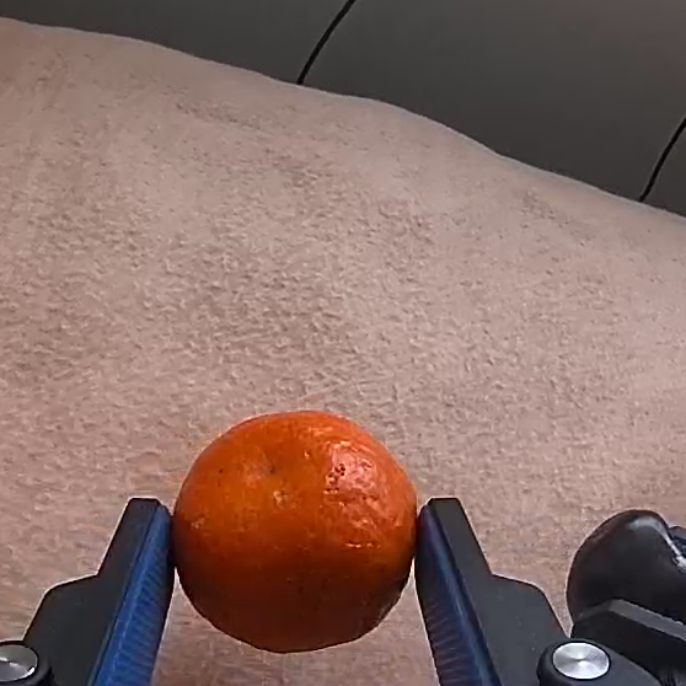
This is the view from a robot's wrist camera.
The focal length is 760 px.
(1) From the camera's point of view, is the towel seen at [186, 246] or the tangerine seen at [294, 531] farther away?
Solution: towel
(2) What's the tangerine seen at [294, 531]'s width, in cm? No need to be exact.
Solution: 4
